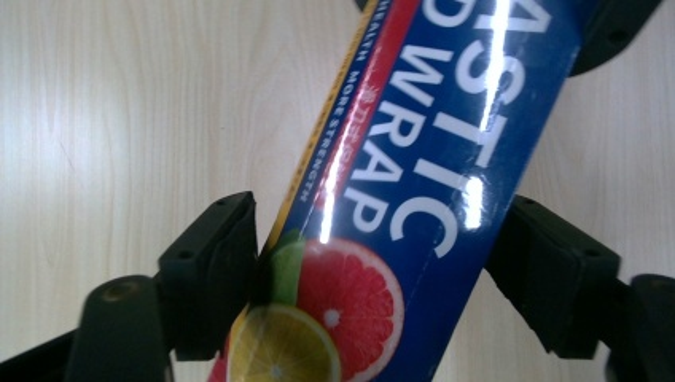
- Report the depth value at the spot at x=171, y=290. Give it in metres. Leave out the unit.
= 0.065
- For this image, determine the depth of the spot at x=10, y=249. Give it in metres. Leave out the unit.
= 0.259
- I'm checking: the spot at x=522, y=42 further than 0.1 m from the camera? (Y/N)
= N
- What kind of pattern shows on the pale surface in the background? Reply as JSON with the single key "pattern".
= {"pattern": "wood grain"}
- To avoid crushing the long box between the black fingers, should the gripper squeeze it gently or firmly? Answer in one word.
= Gently
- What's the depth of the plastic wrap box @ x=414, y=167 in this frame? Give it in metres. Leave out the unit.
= 0.080
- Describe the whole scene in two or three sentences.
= A long, shiny, mostly blue box with white lettering and pictures of cut citrus fruit lies at a slant across the view. Black gripper fingers sit on either side of it. Behind them is a light wood-look surface.
